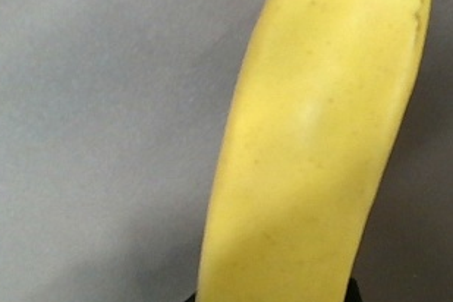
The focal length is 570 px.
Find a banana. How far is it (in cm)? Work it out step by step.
Location: (327, 75)
Edges: (222, 143), (379, 183)
Size in pixels = sqrt((379 - 222)^2 + (183 - 143)^2) = 162 px
Physical size: about 3.2 cm
Distance = focal length * physical size / size in pixels = 570 * 3.2 / 162 = 11.3 cm
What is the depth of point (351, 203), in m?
0.11
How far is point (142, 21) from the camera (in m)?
0.15
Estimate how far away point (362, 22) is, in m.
0.11
